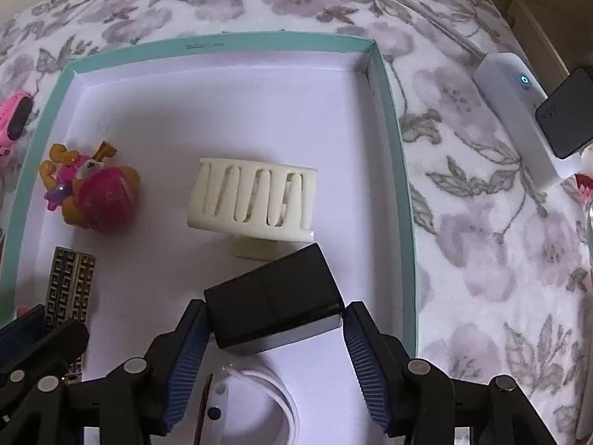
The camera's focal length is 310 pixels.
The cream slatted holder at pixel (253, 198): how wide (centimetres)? approximately 3.2 centimetres
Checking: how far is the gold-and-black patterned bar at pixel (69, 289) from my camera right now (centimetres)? approximately 13.2 centimetres
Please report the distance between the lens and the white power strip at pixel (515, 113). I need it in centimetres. approximately 17.3 centimetres
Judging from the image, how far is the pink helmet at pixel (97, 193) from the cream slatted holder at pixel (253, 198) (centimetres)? approximately 8.1 centimetres
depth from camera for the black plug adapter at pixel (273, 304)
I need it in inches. approximately 4.4 inches
